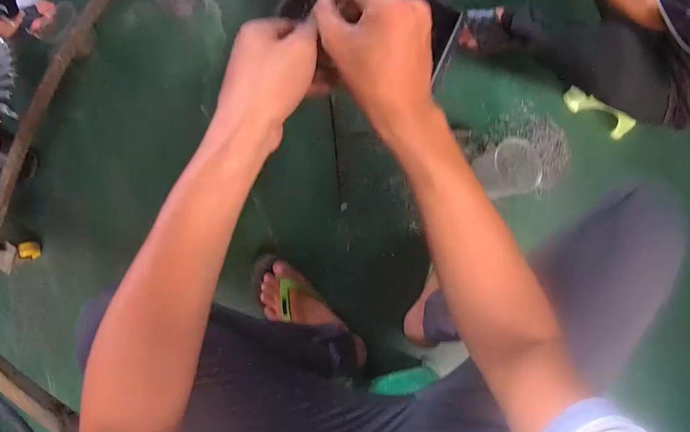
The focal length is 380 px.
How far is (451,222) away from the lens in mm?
290

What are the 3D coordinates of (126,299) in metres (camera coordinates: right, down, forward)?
(-0.140, 0.051, 0.212)

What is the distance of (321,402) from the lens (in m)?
0.414

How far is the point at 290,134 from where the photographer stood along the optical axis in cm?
76.0

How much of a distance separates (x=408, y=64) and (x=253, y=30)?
0.117 metres

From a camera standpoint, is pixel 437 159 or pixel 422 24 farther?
pixel 437 159

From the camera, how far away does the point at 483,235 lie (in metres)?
0.288

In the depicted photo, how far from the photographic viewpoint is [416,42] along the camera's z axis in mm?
254

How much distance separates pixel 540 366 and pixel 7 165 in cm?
88.9

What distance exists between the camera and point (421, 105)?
282 mm

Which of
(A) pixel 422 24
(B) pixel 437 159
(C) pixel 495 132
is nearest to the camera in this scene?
(A) pixel 422 24

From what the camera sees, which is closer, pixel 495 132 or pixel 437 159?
pixel 437 159

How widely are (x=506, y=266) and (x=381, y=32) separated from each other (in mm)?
203

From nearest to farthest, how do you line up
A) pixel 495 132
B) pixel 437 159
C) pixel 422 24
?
pixel 422 24 < pixel 437 159 < pixel 495 132

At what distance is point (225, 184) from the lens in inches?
9.19

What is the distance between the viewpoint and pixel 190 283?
0.230m

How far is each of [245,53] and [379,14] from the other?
99 millimetres

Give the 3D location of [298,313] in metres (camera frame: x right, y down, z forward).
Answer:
(-0.084, 0.176, 0.675)

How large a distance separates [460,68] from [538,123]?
0.224 m

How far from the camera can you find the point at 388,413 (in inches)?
17.10

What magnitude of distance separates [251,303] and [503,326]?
0.515 metres

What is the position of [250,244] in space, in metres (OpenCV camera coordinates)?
(-0.184, 0.054, 0.727)
